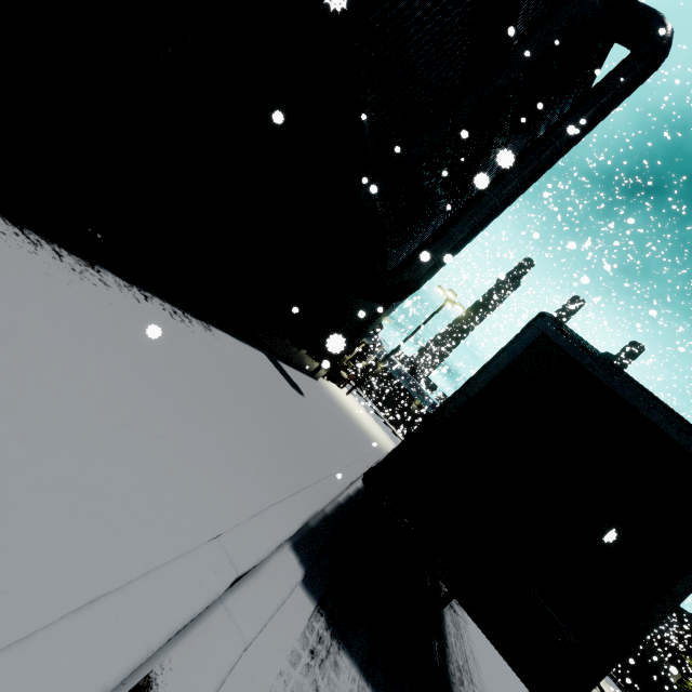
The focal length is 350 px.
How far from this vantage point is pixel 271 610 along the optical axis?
2.92 meters

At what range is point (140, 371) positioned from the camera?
3684 mm

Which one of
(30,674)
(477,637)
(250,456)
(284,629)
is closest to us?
(30,674)

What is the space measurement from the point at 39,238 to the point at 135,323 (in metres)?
1.38

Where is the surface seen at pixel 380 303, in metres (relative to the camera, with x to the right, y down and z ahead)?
(1.03, -1.29, 10.47)

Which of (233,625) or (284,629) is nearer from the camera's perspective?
(233,625)

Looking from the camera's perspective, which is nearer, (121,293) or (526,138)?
(121,293)

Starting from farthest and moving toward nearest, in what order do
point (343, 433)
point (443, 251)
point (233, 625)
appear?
point (343, 433) → point (443, 251) → point (233, 625)

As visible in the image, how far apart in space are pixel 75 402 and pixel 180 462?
951 mm

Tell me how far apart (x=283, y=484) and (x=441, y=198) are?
10.5 meters

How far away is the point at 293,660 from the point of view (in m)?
2.81

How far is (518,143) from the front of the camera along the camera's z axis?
42.0 ft

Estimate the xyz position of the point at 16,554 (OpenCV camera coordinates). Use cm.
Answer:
(-151, 95, 158)

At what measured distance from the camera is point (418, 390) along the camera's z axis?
2346 inches

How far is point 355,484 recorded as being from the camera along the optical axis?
8320 mm

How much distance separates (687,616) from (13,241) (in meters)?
98.3

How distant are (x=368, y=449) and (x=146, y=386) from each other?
10509mm

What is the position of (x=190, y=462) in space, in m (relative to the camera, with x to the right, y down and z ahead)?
(-1.43, 1.07, 3.19)

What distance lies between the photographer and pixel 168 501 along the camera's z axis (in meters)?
2.58

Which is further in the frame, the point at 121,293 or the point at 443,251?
the point at 443,251

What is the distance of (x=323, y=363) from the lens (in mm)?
7070

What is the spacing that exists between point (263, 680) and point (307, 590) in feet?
4.17

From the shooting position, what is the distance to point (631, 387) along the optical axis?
3.61 metres
